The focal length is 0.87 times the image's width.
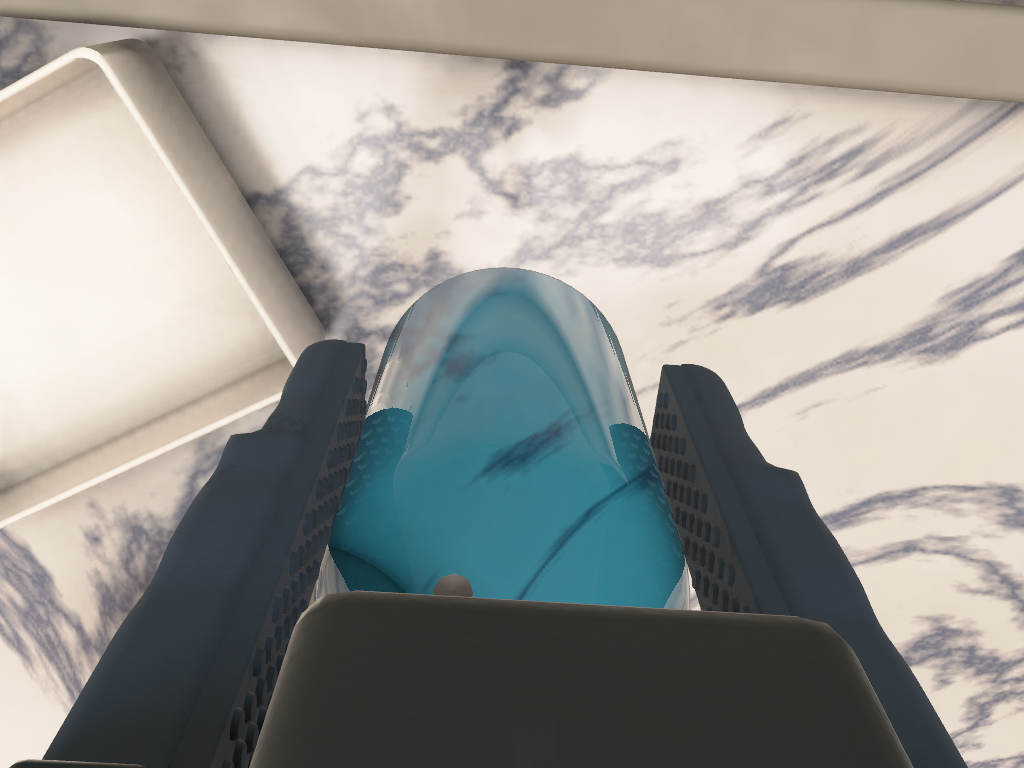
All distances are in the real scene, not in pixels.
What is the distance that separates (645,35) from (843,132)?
0.295ft

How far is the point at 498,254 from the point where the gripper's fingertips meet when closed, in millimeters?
188

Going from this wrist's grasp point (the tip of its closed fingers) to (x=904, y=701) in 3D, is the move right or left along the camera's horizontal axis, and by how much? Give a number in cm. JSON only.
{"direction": "right", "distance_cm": 4.0}

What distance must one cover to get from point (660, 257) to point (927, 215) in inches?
4.05

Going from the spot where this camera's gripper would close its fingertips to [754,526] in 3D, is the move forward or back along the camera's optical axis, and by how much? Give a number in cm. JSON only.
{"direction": "back", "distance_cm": 5.2}

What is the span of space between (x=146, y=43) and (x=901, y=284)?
0.296 meters

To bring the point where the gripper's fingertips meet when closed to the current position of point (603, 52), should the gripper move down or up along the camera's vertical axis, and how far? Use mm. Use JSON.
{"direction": "up", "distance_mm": 111}

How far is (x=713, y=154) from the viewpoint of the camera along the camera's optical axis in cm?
33.3

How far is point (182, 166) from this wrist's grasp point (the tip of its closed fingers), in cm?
18.3

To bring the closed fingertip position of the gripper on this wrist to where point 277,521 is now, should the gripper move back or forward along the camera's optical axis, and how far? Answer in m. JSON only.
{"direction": "back", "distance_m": 0.058}

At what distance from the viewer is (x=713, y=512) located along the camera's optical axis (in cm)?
12.4

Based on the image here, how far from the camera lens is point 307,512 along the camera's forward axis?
0.380ft

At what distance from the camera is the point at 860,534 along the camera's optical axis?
40.5 cm

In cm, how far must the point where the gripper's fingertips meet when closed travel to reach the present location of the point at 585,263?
19.0

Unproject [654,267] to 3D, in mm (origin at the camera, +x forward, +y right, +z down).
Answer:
(351, 56, -46)

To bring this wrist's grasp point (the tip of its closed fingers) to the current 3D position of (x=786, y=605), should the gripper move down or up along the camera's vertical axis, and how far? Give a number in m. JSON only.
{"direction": "down", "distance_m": 0.024}

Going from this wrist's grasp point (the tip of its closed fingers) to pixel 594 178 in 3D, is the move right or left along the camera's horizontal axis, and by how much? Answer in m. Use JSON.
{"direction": "right", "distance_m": 0.031}

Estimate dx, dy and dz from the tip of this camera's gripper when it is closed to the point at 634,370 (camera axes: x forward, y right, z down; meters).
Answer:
(0.201, 0.051, -0.007)

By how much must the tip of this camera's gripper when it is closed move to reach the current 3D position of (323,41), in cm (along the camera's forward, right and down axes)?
(12.6, -6.2, -11.4)

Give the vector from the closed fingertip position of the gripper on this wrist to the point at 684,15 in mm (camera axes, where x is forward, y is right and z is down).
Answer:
(121, 56, -121)
